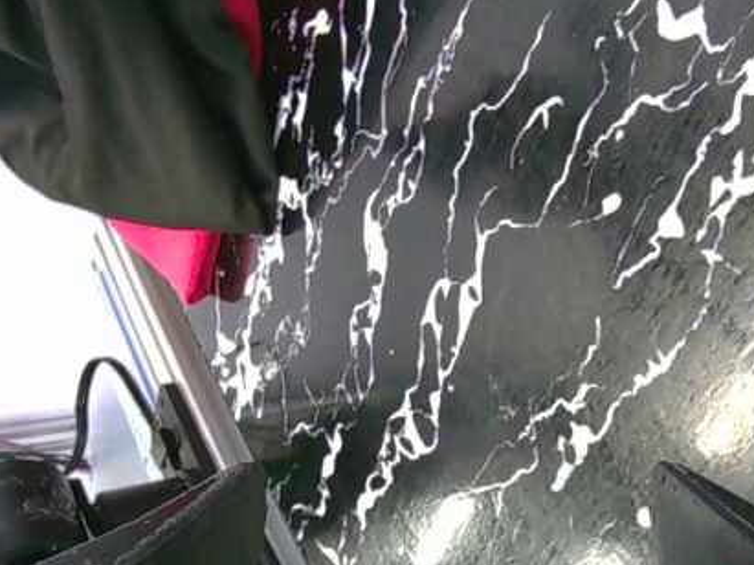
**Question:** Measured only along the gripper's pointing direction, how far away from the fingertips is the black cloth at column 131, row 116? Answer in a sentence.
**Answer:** The fingertips would draw even with the black cloth at column 131, row 116 after a forward move of 22.6cm.

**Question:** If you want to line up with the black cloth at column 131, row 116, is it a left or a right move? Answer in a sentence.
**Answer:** The black cloth at column 131, row 116 is positioned to the gripper's left.

